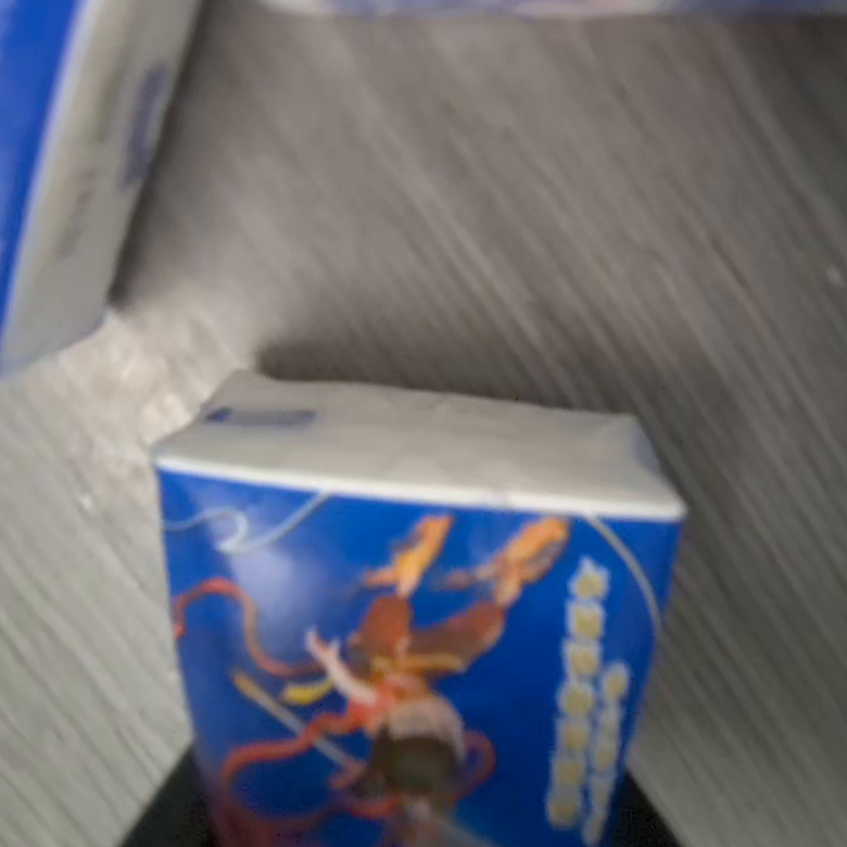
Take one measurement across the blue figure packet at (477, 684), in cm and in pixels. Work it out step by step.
Actual size: about 4.0 cm
Edge pixels: (185, 684), (644, 684)
Size in the image = 644 - 185 = 459 px
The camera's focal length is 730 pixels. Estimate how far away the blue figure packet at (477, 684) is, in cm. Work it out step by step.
Distance = focal length * actual size / size in the image = 730 * 4.0 / 459 = 6.4 cm
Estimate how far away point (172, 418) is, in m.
0.097
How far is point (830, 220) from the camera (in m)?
0.087
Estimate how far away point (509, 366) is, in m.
0.093
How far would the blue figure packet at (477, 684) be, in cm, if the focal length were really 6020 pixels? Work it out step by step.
Distance = focal length * actual size / size in the image = 6020 * 4.0 / 459 = 52.5 cm
